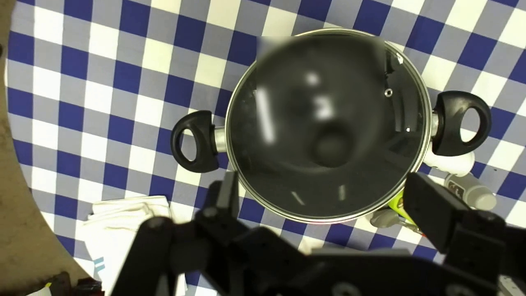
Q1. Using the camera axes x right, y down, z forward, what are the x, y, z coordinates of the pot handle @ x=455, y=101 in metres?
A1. (0.226, -0.055, 0.354)

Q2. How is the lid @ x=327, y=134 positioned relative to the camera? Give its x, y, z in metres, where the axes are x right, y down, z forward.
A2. (0.071, -0.015, 0.329)

